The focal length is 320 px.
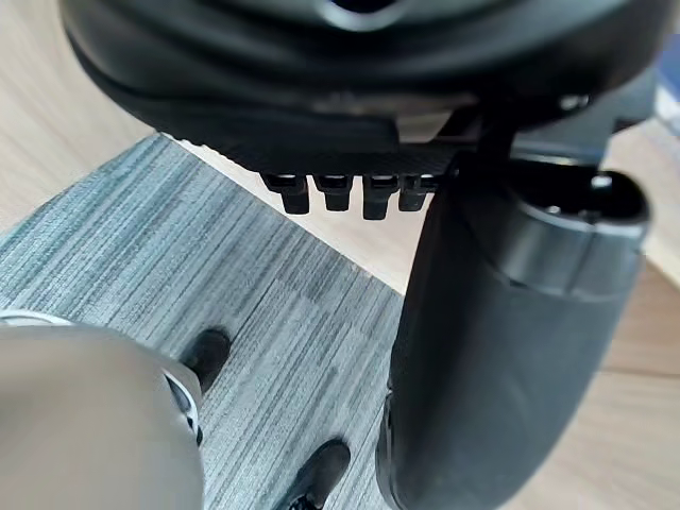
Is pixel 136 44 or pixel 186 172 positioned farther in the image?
pixel 186 172

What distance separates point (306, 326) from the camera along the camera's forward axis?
632mm

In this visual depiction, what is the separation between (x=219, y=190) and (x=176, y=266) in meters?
0.164

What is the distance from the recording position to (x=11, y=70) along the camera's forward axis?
0.308m

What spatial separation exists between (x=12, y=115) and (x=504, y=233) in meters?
0.528

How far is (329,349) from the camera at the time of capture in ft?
2.098

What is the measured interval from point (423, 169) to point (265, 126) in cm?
3.9

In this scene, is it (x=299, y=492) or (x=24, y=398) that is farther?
(x=299, y=492)

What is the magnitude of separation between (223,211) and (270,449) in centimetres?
45.0

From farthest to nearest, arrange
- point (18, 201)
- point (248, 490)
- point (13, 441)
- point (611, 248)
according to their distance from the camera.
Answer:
point (248, 490), point (18, 201), point (13, 441), point (611, 248)

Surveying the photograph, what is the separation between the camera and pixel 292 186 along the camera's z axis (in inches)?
4.90

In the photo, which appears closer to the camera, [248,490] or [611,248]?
[611,248]

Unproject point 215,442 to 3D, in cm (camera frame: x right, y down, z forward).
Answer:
(-23.9, 29.7, 54.7)

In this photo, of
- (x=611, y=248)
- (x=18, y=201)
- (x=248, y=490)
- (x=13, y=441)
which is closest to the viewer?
(x=611, y=248)

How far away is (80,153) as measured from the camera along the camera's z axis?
0.466 meters

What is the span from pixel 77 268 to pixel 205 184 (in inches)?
9.96

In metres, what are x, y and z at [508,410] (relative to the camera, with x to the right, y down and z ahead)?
(0.025, 0.023, 0.052)

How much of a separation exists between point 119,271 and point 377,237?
0.465m

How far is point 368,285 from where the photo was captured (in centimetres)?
68.8

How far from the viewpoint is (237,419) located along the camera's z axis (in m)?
0.566

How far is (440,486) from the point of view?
0.062 metres

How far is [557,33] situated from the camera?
0.039m

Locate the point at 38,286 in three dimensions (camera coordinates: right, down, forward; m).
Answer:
(-0.506, 0.027, 0.506)
